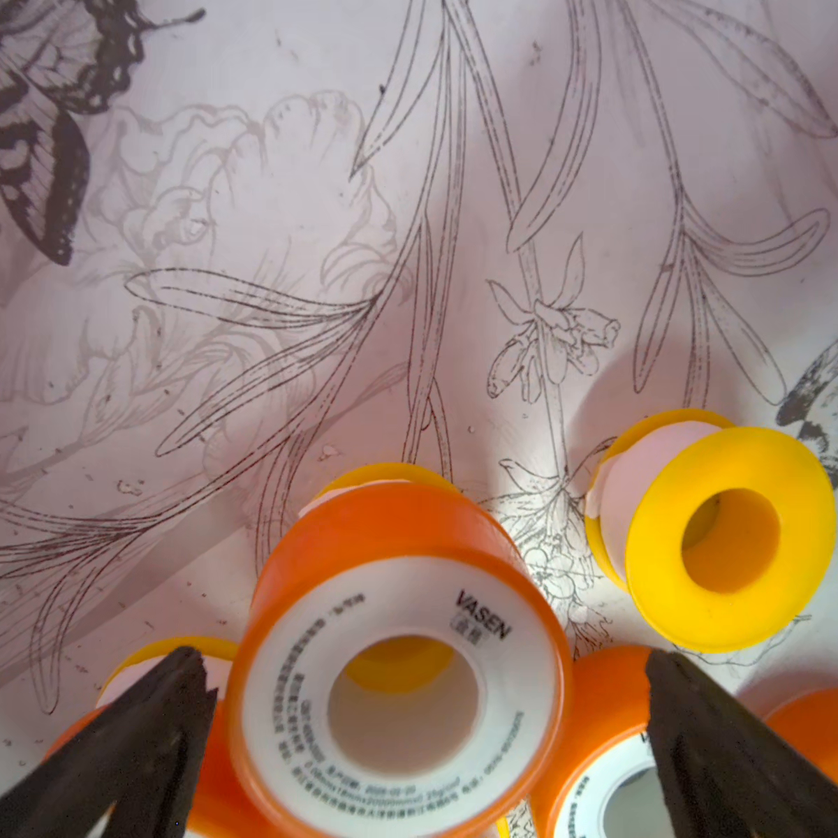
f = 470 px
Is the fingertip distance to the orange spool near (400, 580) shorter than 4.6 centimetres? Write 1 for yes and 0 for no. 1
